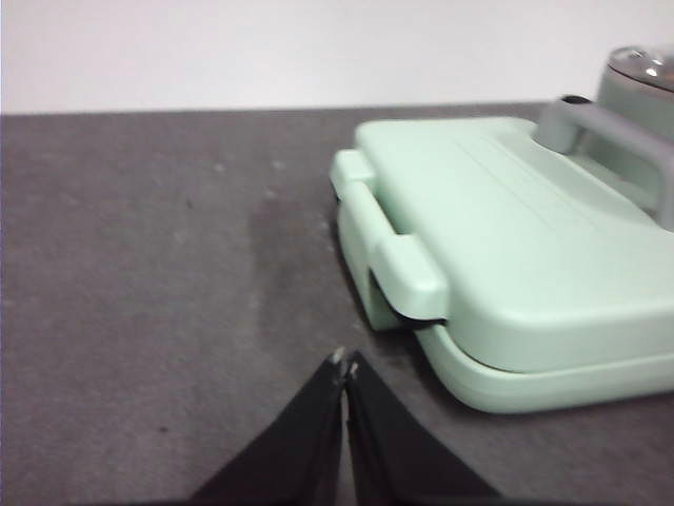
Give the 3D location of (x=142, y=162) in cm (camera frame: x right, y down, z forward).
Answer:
(-21.5, -9.7, 51.2)

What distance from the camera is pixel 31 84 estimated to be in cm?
60.0

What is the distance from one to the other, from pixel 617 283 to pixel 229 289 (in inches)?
9.51

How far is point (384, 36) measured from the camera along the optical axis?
26.59 inches

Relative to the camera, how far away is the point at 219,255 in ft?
1.24

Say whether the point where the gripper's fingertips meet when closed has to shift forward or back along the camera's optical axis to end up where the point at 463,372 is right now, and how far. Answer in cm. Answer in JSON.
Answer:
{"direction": "forward", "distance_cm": 10.3}

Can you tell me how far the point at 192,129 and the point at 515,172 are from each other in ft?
1.41

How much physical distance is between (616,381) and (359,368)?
182mm

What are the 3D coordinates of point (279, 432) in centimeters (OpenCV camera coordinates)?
(-1.1, 3.1, 8.3)

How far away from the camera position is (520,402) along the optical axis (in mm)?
230

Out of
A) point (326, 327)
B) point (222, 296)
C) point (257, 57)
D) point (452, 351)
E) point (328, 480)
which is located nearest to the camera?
point (328, 480)

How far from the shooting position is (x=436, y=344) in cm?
24.2

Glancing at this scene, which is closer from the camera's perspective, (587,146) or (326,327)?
(326,327)

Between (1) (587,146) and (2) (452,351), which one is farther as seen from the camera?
(1) (587,146)

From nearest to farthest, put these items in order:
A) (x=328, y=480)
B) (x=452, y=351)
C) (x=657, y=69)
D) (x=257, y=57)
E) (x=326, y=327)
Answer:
(x=328, y=480) < (x=452, y=351) < (x=326, y=327) < (x=657, y=69) < (x=257, y=57)

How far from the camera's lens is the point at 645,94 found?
0.33 metres

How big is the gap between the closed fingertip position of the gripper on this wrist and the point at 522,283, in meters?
0.13

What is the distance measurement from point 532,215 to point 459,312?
86 millimetres

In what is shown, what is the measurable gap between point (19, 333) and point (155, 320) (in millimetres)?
79

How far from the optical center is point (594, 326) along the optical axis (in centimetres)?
20.9

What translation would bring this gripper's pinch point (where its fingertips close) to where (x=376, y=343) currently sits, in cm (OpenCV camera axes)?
(1.9, 2.8, 18.2)

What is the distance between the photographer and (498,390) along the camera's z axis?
0.22 meters

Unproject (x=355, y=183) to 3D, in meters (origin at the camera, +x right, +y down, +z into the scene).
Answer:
(0.007, -0.048, 0.328)

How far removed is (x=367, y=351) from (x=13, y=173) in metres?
0.41

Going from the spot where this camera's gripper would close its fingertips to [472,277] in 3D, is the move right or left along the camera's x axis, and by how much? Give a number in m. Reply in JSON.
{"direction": "right", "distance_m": 0.059}

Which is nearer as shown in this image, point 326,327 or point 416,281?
point 416,281

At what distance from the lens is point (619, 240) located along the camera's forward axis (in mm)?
252
